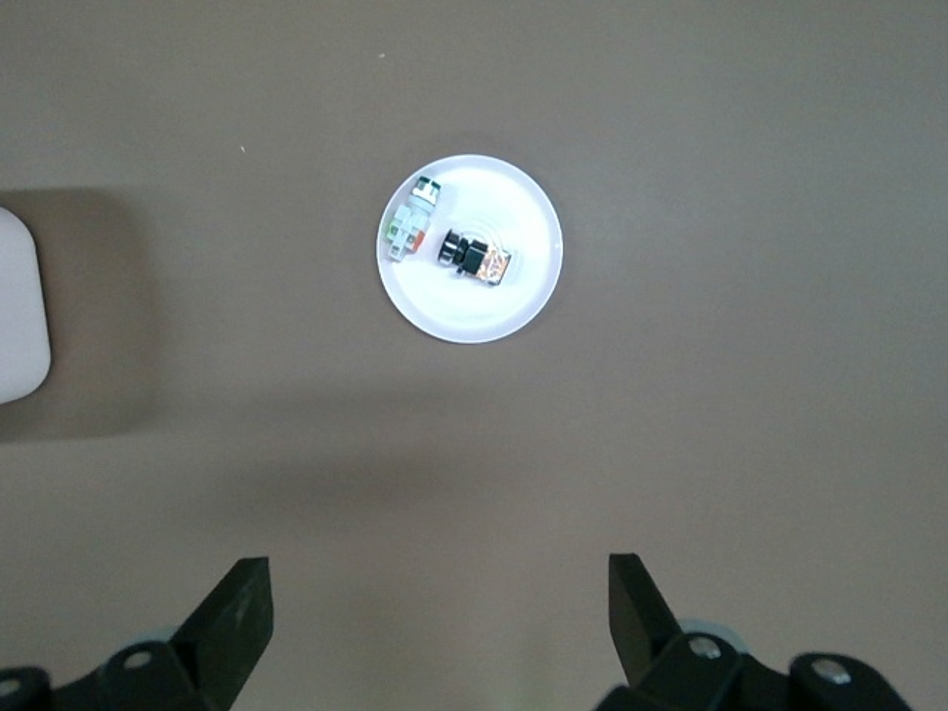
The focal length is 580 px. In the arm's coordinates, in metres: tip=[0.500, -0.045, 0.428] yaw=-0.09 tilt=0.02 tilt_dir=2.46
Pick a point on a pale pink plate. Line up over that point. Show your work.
Pale pink plate: at (510, 304)
Going straight down, the gripper lands at: (471, 372)
Offset right in the picture ≈ 0.041 m
Offset up in the picture ≈ 0.070 m
Picture right, in the arm's axes = (cos(yaw), sin(yaw)) = (cos(-0.09), sin(-0.09)) = (0.996, -0.090)
Picture up, in the arm's axes = (-sin(yaw), cos(yaw)) = (0.090, 0.996)
Move = offset right · picture right + offset up · picture up = 0.041 · (0.996, -0.090) + 0.070 · (0.090, 0.996) = (0.047, 0.066) m
Goal = tip + move = (0.500, -0.045) + (0.047, 0.066) = (0.547, 0.021) m
Distance to move = √(0.047² + 0.066²) = 0.081 m
Lined up before the move (within 0.02 m)? 0.081 ≥ 0.02, so no
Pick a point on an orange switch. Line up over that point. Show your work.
Orange switch: at (474, 255)
Going straight down, the gripper lands at: (471, 372)
Offset right in the picture ≈ 0.005 m
Offset up in the picture ≈ 0.118 m
Picture right, in the arm's axes = (cos(yaw), sin(yaw)) = (cos(-0.09), sin(-0.09)) = (0.996, -0.090)
Picture up, in the arm's axes = (-sin(yaw), cos(yaw)) = (0.090, 0.996)
Move = offset right · picture right + offset up · picture up = 0.005 · (0.996, -0.090) + 0.118 · (0.090, 0.996) = (0.016, 0.117) m
Goal = tip + move = (0.500, -0.045) + (0.016, 0.117) = (0.516, 0.072) m
Distance to move = √(0.016² + 0.117²) = 0.118 m
Lined up before the move (within 0.02 m)? 0.118 ≥ 0.02, so no
